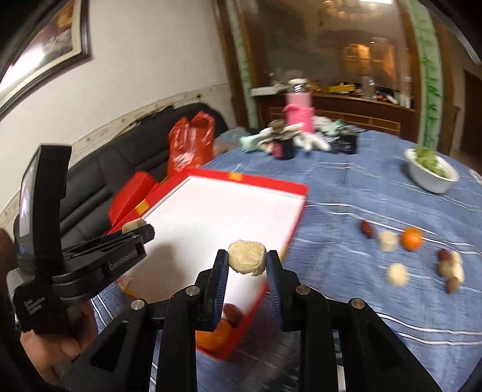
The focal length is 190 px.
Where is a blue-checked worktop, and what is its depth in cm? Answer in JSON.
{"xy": [361, 187], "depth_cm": 28.9}
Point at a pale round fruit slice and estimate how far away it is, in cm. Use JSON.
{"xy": [247, 260], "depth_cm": 11.1}
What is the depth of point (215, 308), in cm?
6.7
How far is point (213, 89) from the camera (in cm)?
151.5
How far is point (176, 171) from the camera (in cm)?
88.4
